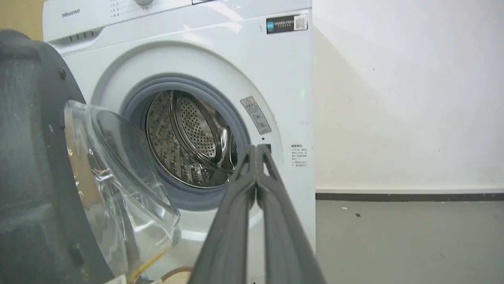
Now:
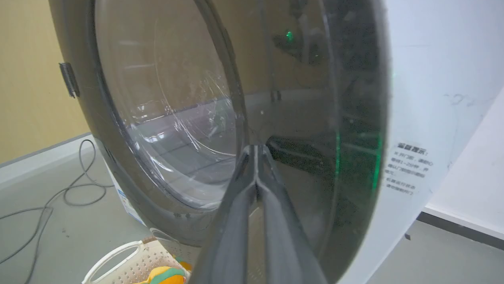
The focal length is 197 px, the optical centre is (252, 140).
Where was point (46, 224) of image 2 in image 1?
out of view
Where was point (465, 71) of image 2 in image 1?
[302, 113]
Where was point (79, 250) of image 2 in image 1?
out of view
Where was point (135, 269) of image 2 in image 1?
out of view
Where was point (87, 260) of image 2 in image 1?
out of view
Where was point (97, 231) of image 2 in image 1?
out of view
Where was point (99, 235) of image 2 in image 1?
out of view
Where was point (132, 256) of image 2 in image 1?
out of view
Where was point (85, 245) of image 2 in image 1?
out of view
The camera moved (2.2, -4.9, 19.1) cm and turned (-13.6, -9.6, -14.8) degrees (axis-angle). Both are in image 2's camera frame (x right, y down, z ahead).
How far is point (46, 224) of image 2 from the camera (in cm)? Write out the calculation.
In image 1: out of view, so can't triangulate
Depth by eye ≈ 60.5 cm
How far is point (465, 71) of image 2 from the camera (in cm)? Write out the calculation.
In image 1: (302, 113)
Lens distortion: too large to triangulate
Depth by eye ≈ 12.7 cm
